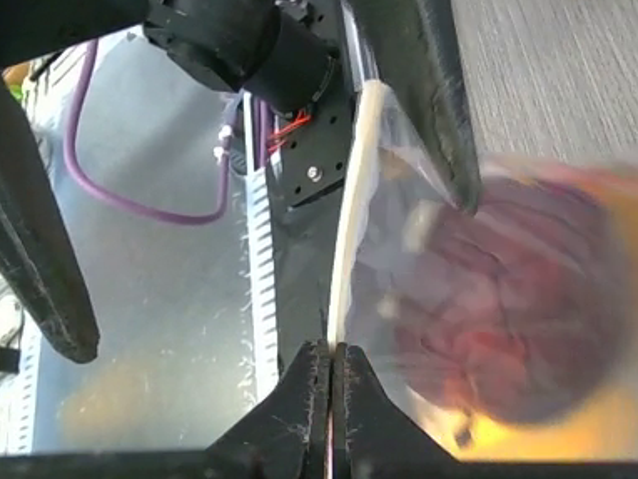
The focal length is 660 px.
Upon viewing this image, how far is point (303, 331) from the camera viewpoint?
1.450 ft

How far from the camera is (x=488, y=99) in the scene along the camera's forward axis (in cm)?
39.8

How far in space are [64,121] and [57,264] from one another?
78.1cm

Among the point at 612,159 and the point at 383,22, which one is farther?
the point at 612,159

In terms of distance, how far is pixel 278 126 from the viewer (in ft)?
1.72

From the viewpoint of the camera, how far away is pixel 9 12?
14.9 centimetres

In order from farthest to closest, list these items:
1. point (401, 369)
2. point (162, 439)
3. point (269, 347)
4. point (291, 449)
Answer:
point (162, 439) > point (269, 347) > point (401, 369) > point (291, 449)

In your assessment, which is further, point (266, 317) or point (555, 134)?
point (266, 317)

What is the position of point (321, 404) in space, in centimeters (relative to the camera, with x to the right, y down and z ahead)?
(0.0, 2.6, 10.0)

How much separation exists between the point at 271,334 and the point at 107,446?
21.3 centimetres

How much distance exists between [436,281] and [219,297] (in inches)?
14.36

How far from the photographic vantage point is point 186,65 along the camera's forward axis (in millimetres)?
433

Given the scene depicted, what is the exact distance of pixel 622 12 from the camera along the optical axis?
13.88 inches

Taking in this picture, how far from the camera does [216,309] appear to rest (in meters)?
0.52

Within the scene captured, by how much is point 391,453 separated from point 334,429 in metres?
0.01

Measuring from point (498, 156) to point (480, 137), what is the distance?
20 millimetres

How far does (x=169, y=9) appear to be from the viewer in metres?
0.40

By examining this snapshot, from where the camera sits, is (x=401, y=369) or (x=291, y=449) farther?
(x=401, y=369)

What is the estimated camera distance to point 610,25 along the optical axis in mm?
355

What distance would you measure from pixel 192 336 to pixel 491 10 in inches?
12.85

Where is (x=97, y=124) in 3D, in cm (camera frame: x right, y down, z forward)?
(-25.5, -13.2, 77.2)

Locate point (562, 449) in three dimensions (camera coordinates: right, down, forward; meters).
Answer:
(0.116, 0.101, 0.302)

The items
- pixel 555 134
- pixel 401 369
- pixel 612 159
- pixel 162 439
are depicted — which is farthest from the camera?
pixel 162 439
